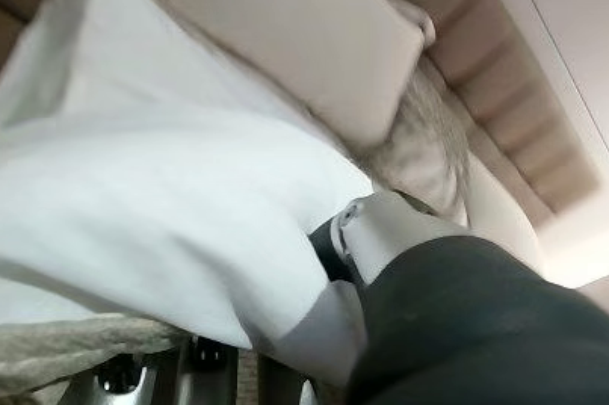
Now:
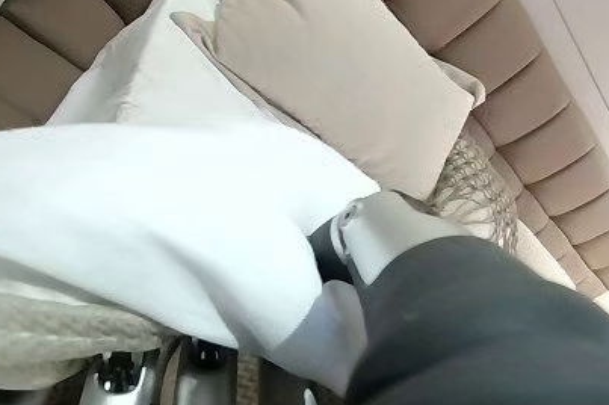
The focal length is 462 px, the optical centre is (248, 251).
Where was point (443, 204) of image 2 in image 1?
[399, 142]
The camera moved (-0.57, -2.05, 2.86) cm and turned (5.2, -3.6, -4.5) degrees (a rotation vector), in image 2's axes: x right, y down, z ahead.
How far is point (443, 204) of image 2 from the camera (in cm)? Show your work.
Same point in image 1: (399, 142)
Lens distortion: small
Without the rotation = (399, 142) rotated by (-5.2, 3.6, 4.5) degrees = (436, 197)
Parallax in x = 436 - 443 = -7 px, too small to triangulate
Depth ~ 105.6 cm
